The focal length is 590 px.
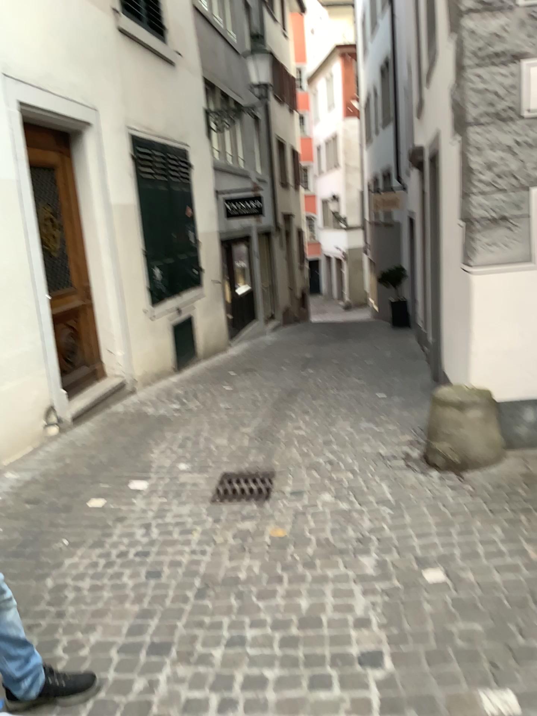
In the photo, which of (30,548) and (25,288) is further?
(25,288)

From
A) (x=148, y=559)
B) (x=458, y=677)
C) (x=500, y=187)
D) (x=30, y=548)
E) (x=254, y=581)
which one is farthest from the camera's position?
(x=500, y=187)

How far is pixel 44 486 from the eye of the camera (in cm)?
403

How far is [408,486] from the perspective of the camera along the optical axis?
3545 mm

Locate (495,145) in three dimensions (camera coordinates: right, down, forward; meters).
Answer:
(1.31, -1.23, 3.46)

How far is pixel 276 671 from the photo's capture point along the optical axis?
2111 millimetres

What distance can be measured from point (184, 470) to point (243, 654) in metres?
2.10

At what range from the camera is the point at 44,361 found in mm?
4922

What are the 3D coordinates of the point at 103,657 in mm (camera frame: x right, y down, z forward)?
(-636, 1154, 2277)

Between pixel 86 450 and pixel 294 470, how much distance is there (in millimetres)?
1737

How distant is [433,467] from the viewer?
3.77 m

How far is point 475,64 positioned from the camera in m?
3.38

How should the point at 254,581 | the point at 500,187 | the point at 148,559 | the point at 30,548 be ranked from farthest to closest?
the point at 500,187
the point at 30,548
the point at 148,559
the point at 254,581

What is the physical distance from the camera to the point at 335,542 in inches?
117

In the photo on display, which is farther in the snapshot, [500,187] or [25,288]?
[25,288]

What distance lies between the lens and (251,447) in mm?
4594

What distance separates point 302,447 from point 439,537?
66.4 inches

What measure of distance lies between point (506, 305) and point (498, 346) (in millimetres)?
264

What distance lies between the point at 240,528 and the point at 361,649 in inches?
47.0

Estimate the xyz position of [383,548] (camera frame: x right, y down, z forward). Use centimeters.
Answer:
(55, 93, 286)

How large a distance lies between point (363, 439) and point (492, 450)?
1071 mm

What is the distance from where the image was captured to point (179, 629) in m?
2.41
